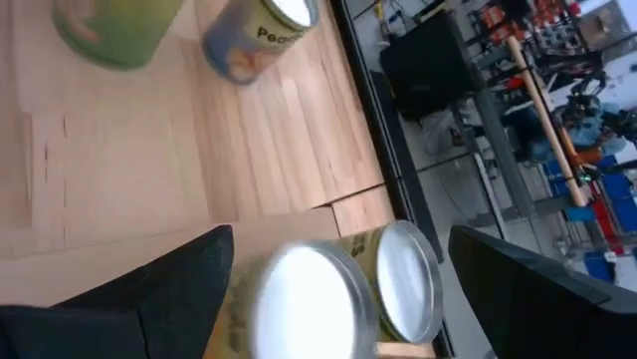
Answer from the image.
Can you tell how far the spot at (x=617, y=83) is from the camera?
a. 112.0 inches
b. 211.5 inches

a.

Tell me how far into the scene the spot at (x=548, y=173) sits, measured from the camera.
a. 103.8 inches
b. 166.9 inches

a.

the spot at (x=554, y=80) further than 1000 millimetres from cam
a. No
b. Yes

b.

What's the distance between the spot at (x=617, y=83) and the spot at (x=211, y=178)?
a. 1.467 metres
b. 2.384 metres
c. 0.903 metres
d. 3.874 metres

d.

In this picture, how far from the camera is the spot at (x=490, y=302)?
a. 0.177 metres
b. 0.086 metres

b.

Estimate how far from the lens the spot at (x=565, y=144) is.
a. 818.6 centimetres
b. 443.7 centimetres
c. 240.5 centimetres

c.

